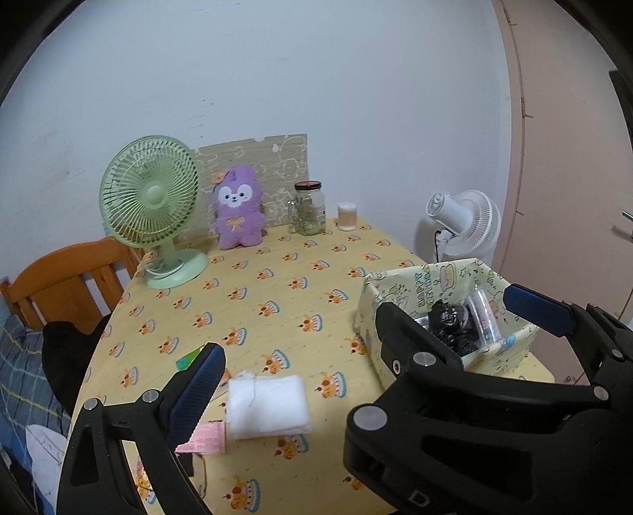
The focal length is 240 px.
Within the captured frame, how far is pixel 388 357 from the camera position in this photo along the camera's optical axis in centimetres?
8.2

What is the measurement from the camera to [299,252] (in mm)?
578

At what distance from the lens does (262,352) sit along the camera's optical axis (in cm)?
31.9

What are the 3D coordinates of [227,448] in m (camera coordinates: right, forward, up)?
(-0.097, 0.197, -0.180)

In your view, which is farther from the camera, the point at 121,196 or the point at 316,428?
the point at 121,196

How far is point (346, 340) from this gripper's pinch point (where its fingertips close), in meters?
0.213

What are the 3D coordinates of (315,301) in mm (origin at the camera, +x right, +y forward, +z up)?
(-7, 413, -41)

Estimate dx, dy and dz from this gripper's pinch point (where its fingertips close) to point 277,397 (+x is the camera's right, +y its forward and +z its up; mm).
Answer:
(-45, 104, -93)

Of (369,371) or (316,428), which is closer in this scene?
(316,428)

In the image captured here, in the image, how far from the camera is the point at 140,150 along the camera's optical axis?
11.69 inches

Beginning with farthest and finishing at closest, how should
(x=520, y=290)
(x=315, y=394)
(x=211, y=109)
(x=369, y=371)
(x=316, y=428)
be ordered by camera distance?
(x=211, y=109) → (x=369, y=371) → (x=315, y=394) → (x=316, y=428) → (x=520, y=290)

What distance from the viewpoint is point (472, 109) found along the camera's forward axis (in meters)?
0.701

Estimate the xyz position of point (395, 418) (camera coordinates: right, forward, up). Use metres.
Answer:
(0.018, 0.050, -0.034)

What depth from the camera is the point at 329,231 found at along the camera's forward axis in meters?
0.684

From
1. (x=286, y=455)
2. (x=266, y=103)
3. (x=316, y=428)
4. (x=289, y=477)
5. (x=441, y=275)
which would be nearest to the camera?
(x=289, y=477)

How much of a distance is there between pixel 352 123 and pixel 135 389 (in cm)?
83.3

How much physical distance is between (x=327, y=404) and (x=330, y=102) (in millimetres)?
749

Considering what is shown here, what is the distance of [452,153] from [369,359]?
913 mm

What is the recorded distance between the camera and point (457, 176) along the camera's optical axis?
2.780ft

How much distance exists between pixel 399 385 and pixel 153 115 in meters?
0.781

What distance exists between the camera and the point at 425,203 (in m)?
0.870

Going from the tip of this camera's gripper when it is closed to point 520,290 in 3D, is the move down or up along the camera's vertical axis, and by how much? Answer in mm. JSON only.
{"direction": "up", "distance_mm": 26}

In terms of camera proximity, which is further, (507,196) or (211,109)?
(507,196)

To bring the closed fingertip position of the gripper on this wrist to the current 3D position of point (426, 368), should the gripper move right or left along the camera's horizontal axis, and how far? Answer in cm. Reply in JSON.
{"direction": "right", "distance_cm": 3.0}

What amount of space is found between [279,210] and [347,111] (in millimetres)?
380

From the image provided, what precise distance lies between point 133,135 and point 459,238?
43.14 inches

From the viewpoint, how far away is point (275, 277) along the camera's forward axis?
1.588ft
